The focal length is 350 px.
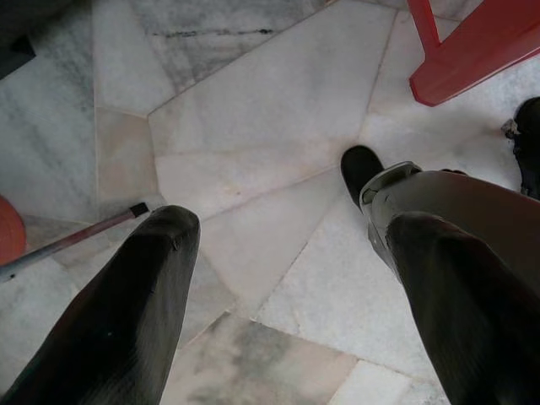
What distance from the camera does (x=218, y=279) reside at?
70.0 centimetres

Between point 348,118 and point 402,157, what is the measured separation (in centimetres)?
11.7

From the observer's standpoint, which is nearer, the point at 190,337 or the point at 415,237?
the point at 415,237

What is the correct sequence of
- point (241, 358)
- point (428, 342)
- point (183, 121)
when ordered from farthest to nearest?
point (241, 358) → point (183, 121) → point (428, 342)

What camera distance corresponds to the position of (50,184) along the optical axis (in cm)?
72.6

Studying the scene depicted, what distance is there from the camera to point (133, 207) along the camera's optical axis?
677mm

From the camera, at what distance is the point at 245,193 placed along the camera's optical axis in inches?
25.73

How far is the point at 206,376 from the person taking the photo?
761 mm

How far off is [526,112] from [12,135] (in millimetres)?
976

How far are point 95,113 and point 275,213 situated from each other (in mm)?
406

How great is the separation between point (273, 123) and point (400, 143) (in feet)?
0.740

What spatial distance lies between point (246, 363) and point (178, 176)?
0.422m

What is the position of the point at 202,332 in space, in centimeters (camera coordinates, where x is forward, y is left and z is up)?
(73.5, 15.1, -27.8)

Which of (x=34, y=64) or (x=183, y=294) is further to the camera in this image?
(x=34, y=64)

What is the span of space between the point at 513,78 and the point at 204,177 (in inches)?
21.86

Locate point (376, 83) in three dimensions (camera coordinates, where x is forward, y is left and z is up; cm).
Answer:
(57.8, -17.7, 20.5)

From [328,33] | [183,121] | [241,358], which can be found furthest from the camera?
[241,358]

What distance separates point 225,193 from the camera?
0.660 m

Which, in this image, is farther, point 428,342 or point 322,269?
point 322,269

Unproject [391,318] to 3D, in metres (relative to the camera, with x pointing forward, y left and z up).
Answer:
(0.654, -0.227, -0.221)

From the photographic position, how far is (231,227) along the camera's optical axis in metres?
0.672

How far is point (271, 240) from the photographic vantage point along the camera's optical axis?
26.12 inches

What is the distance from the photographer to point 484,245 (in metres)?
0.074
